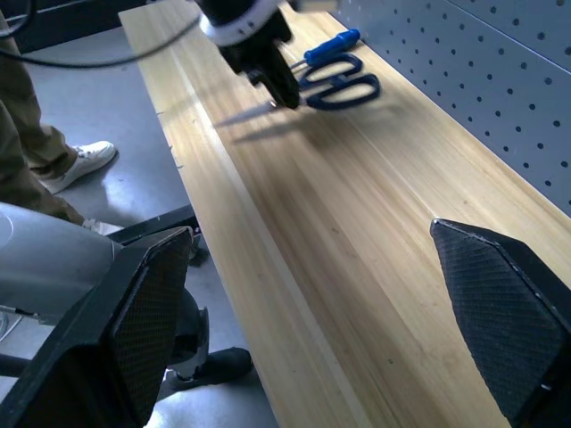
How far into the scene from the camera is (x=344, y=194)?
329 millimetres

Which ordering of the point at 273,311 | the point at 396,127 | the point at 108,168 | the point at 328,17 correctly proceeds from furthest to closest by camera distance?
the point at 108,168, the point at 328,17, the point at 396,127, the point at 273,311

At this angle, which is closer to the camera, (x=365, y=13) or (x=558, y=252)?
(x=558, y=252)

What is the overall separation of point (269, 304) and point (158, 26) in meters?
0.494

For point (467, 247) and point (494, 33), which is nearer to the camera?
point (467, 247)

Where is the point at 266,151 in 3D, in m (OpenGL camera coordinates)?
(-0.015, 0.064, -0.371)

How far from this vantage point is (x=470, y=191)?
1.045 ft

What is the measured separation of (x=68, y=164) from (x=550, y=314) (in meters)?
1.374

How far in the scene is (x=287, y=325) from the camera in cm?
26.4

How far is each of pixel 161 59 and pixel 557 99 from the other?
1.511ft

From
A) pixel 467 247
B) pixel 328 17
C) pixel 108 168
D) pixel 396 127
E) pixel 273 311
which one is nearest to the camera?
pixel 467 247

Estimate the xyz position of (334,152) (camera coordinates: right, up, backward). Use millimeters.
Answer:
(55, 61, -361)

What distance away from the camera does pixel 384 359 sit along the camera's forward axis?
0.243 meters

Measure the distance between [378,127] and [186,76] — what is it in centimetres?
26.0

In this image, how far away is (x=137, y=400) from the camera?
0.067 meters

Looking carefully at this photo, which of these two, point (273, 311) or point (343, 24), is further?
point (343, 24)

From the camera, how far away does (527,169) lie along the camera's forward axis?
0.319 m

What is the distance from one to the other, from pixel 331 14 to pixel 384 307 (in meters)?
0.465

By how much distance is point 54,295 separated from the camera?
0.326 metres

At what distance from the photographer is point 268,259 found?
29.8 cm

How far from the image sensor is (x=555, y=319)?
59mm

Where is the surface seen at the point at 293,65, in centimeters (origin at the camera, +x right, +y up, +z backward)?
(1.6, 18.9, -45.1)

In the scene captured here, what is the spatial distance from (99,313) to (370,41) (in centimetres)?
50.3
